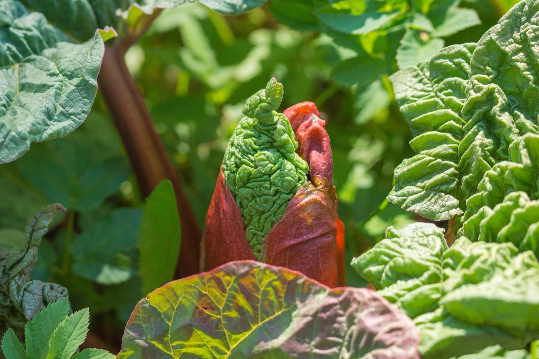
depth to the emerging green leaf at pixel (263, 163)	326 mm
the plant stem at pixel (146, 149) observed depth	437 mm
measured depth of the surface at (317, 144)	340 mm
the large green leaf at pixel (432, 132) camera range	341 mm
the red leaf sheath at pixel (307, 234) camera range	329 mm
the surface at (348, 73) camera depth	409 mm
